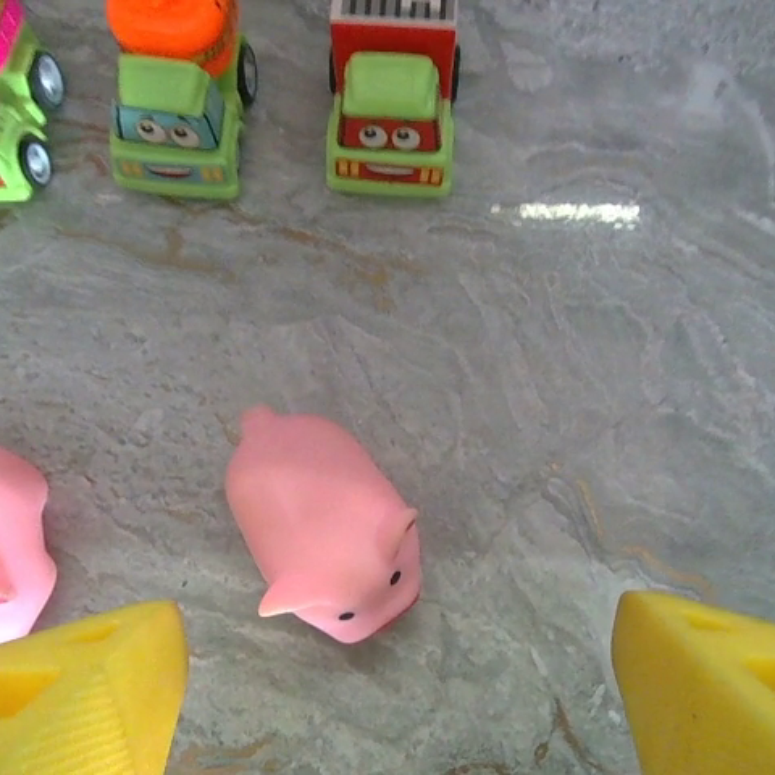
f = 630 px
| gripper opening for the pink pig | 31 mm. |
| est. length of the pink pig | 46 mm. |
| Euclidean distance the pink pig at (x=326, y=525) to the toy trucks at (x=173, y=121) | 92 mm. |
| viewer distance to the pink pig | 117 mm. |
